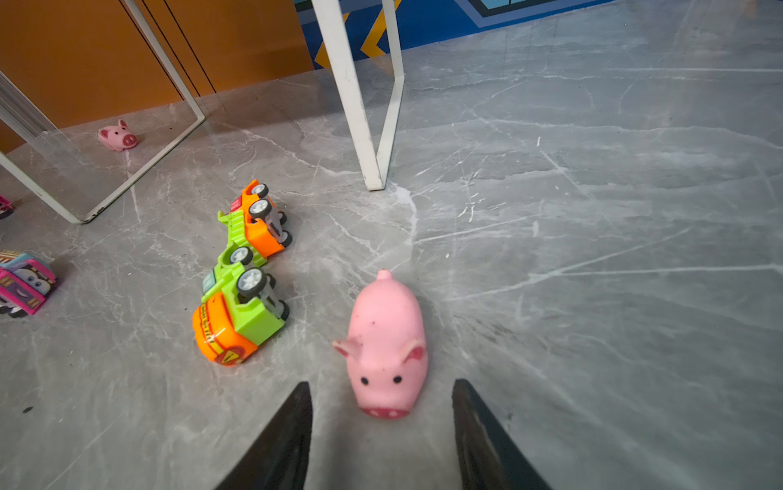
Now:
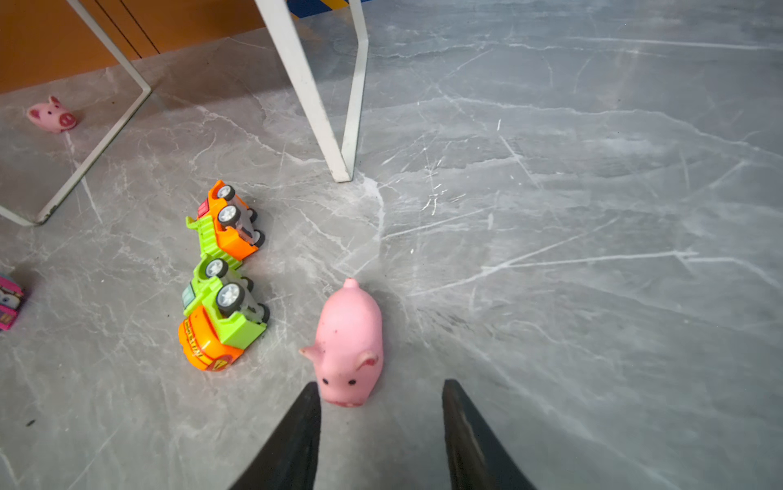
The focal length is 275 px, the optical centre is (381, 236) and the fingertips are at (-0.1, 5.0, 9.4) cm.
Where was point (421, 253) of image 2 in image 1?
[457, 258]
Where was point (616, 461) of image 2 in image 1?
out of view
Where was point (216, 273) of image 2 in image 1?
[240, 260]
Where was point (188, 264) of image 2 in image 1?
[213, 261]
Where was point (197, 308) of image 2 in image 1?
[216, 294]
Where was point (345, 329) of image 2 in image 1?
[384, 320]
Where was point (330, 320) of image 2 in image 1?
[366, 311]
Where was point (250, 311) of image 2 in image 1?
[270, 303]
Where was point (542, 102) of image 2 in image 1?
[584, 122]
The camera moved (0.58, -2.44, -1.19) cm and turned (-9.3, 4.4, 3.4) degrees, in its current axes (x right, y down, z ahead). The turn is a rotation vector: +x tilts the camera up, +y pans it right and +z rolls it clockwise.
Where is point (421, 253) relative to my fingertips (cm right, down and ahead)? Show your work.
Same point in image 1: (457, 258)
Lens distortion: small
Corrected for the turn = (457, 258) rotated by (9.3, -4.4, -3.4) degrees = (435, 209)
Shift in y = 209 - 253 = -44 px
Pixels from centre = 209 - 236 = -27 px
Depth = (focal length * move down - pixels from centre * move ahead) / shift = (275 * (-2.44) - (-27) * (-1.19)) / (-44) = (-671 - 32.13) / (-44) = -703.13 / (-44) = 16.0 cm
Right of the camera = (x - centre x) * depth / focal length = (421 - 381) * 16.0 / 275 = 2.3 cm
Down from the camera = (y - centre y) * depth / focal length = (253 - 236) * 16.0 / 275 = 1.0 cm
Offset = (right, down, depth) - fingertips = (2.3, 1.0, 16.0) - (-0.1, 5.0, 9.4) = (2.4, -4.0, 6.6) cm
Between the fingers? no
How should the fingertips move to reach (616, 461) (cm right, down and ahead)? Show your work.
Same point in image 1: out of view, so can't triangulate
Depth ≈ 10.1 cm
Right of the camera ≈ 8.6 cm
Down from the camera ≈ 7.7 cm
Offset = (right, down, depth) - fingertips = (8.6, 7.7, 10.1) - (-0.1, 5.0, 9.4) = (8.7, 2.7, 0.7) cm
Between the fingers? no
